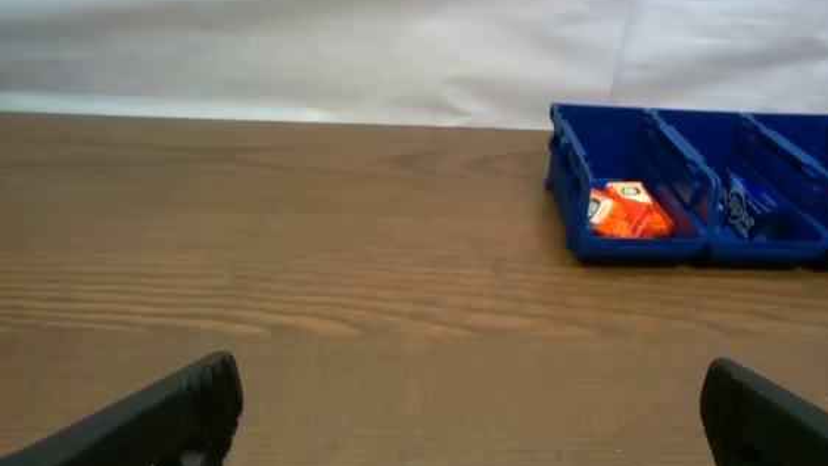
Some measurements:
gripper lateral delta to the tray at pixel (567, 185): Right 0.07 metres
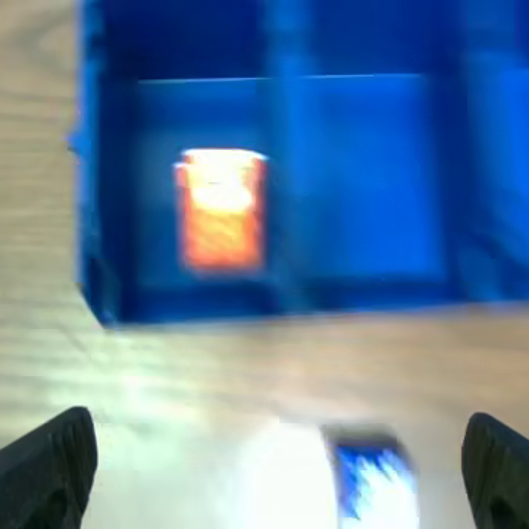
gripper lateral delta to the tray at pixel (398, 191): Right 0.07 metres
